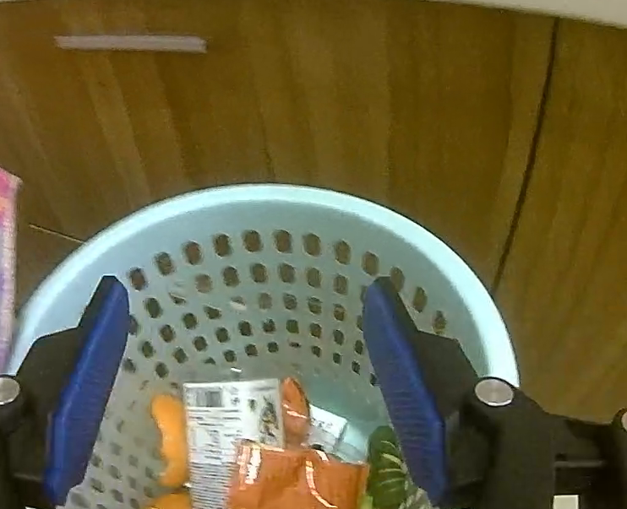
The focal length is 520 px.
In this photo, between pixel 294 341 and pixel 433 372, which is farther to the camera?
pixel 294 341

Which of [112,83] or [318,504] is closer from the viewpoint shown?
[318,504]

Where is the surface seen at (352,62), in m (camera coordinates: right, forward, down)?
(0.027, 0.321, -0.123)

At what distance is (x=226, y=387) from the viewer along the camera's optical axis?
0.348 m

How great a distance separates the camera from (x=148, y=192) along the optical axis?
49.9 centimetres

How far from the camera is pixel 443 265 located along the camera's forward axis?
28.2cm

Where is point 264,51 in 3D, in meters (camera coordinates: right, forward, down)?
(-0.032, 0.333, -0.137)

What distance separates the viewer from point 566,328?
1.491ft

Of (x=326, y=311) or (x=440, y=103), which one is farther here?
(x=326, y=311)

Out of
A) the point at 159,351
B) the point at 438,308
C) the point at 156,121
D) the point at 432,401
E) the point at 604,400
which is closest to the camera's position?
the point at 432,401

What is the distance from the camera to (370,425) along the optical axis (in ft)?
1.434

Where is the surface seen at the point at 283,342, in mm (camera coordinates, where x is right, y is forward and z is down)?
(-24, 426, 73)

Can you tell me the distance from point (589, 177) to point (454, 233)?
0.395ft

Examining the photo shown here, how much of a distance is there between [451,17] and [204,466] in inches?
13.22

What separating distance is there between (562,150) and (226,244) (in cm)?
23.7

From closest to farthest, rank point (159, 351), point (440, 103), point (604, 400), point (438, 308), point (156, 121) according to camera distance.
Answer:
point (438, 308) < point (440, 103) < point (159, 351) < point (156, 121) < point (604, 400)

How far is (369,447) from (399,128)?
9.98 inches

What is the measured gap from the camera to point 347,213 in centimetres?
31.6

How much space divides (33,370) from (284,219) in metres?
0.255

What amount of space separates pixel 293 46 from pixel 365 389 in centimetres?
27.4

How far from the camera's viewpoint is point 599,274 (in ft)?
1.286

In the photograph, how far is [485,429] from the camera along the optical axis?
81 mm

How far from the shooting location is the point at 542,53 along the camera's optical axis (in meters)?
0.274
